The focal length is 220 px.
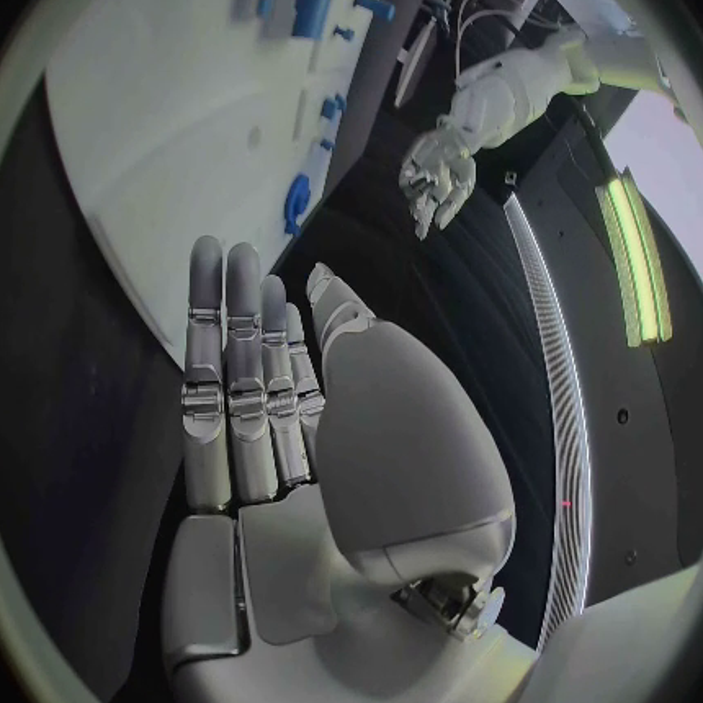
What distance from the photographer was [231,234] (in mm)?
176

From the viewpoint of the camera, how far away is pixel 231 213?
0.525ft

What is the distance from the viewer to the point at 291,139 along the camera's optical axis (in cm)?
19.9

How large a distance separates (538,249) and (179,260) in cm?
292.5

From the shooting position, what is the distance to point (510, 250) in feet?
6.400

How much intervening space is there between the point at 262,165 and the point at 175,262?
111 millimetres

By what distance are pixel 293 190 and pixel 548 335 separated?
221.1 cm

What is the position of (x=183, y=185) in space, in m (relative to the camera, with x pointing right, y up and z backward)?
(-0.106, 0.084, -0.099)

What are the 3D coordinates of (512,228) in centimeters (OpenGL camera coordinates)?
(216.7, 132.8, -231.7)

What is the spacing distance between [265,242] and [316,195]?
0.198m

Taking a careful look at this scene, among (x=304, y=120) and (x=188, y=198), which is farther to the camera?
(x=304, y=120)

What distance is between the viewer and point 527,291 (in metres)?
1.772

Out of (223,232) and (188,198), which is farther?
(223,232)

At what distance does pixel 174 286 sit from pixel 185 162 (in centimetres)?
7.1

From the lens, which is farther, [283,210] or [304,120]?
[283,210]

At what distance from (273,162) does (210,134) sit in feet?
0.339

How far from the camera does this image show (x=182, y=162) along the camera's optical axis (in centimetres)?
8.9

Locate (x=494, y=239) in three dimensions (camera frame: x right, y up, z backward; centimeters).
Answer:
(140.5, 88.0, -178.9)

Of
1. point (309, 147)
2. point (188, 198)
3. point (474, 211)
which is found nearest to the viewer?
point (188, 198)

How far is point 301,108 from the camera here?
177mm

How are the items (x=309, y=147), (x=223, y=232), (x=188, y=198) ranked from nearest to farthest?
(x=188, y=198)
(x=223, y=232)
(x=309, y=147)

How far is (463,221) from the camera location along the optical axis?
5.134 ft

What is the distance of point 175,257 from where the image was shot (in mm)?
119
